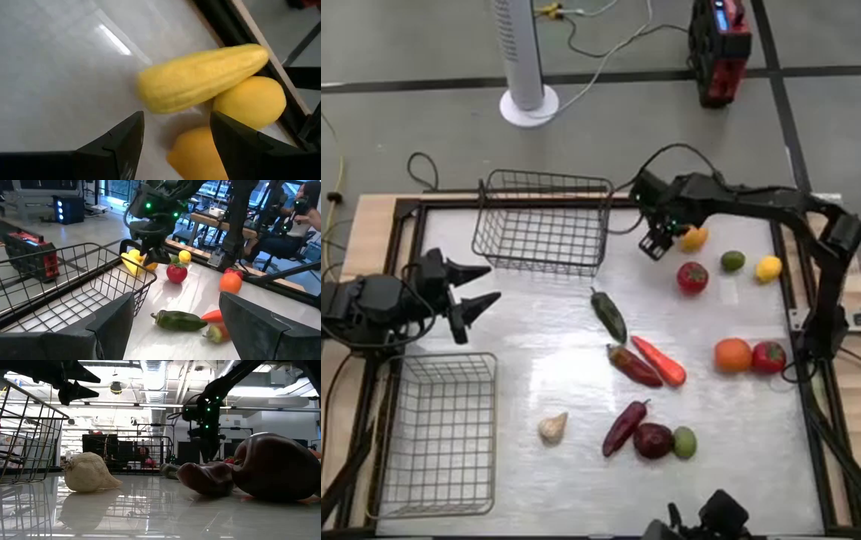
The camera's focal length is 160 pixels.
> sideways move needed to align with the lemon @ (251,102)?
7.1 centimeters right
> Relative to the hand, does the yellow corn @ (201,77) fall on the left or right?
right
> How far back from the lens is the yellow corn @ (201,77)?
approx. 12.3 centimeters
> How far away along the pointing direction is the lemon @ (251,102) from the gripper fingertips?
approx. 3.9 centimeters
